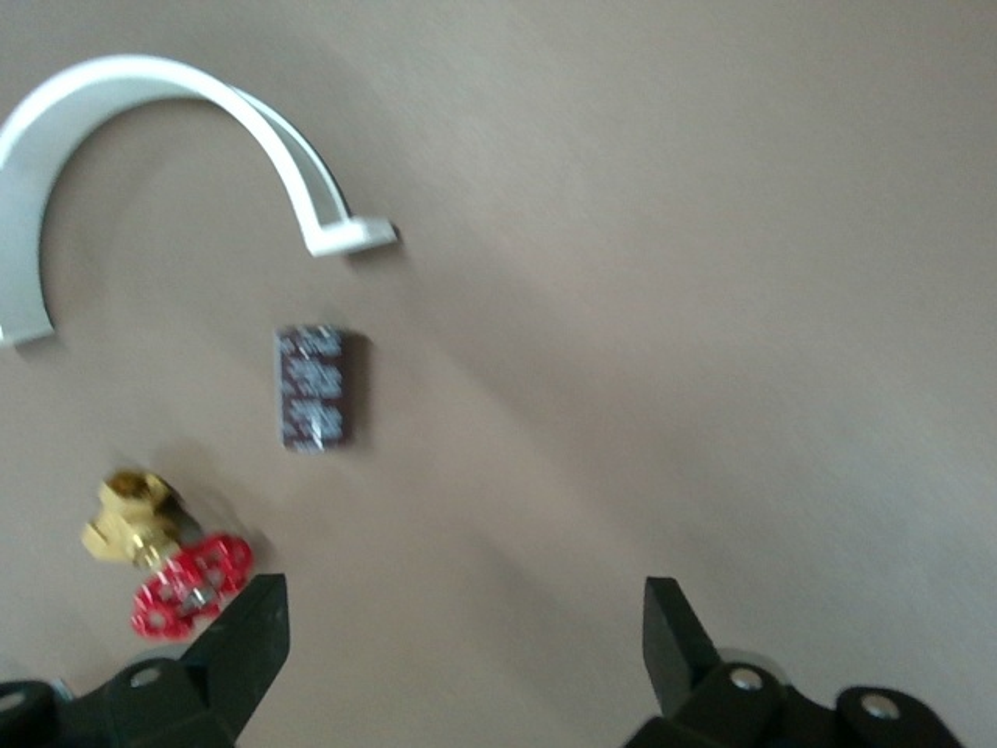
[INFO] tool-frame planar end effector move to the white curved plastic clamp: left: 0.160 meters; up: 0.166 meters
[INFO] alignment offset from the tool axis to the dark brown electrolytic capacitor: left: 0.062 meters; up: 0.067 meters
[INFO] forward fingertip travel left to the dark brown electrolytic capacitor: 0.071 meters
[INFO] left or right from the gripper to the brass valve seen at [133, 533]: left
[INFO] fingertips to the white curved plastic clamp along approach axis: 0.088 meters
